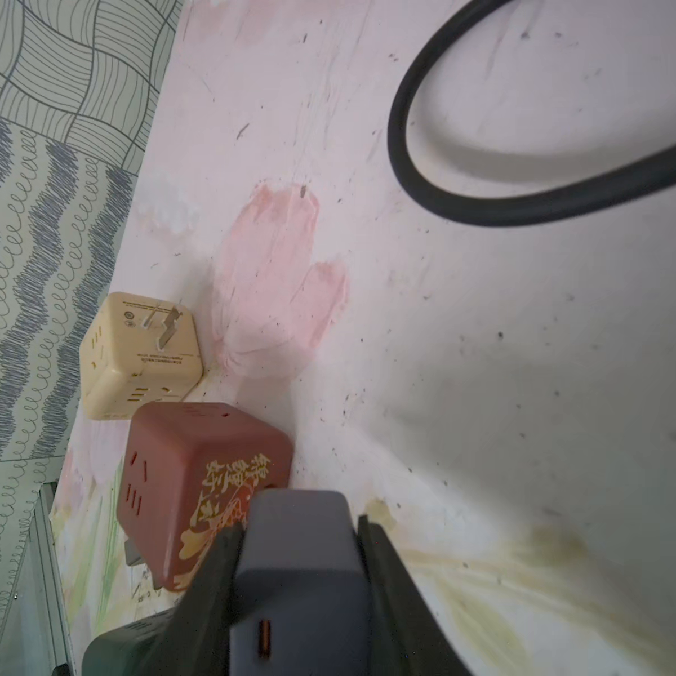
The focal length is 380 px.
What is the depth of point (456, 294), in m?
0.132
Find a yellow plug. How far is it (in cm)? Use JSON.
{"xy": [139, 357], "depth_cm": 21.7}
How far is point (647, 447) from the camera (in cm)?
9.3
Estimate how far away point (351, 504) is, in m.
0.152
